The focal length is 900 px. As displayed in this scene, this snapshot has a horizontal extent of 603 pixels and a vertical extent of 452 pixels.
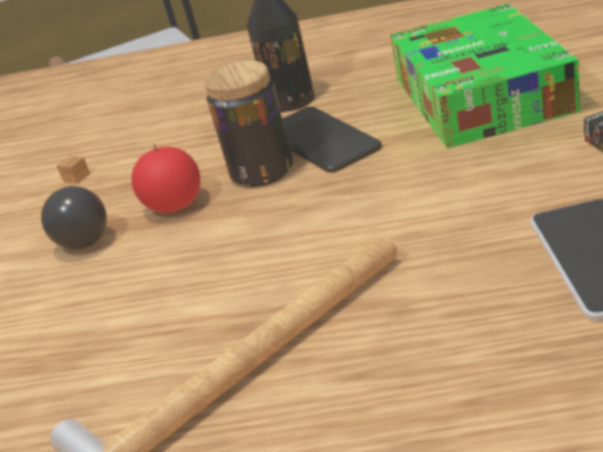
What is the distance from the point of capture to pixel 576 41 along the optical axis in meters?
1.154

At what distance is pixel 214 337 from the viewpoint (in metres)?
0.800

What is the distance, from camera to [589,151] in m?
0.925

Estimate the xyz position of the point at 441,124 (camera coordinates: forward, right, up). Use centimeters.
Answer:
(98.4, 15.3, 11.1)

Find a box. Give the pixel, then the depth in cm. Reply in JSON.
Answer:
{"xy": [485, 74], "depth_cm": 97.7}

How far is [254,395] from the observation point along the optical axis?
72.5cm

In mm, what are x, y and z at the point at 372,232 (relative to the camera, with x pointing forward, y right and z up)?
(886, 69, -6)

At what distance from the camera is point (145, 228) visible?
98.4 cm

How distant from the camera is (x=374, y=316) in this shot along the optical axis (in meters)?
0.776

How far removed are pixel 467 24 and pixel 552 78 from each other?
0.176 metres

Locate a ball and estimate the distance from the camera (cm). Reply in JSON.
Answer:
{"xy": [73, 217], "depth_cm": 93.3}

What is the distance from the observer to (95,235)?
0.954 meters

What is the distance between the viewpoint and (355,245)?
0.872 meters

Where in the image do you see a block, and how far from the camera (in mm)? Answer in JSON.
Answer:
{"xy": [73, 170], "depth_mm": 1097}
